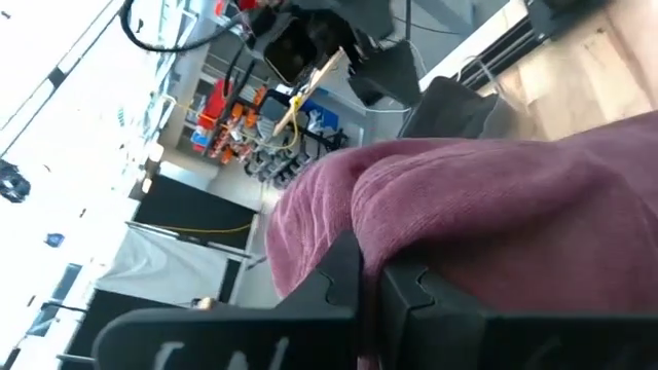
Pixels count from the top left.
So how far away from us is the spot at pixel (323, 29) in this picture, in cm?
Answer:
27.7 centimetres
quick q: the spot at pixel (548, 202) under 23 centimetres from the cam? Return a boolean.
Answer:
true
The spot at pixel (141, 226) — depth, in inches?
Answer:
175.9 inches
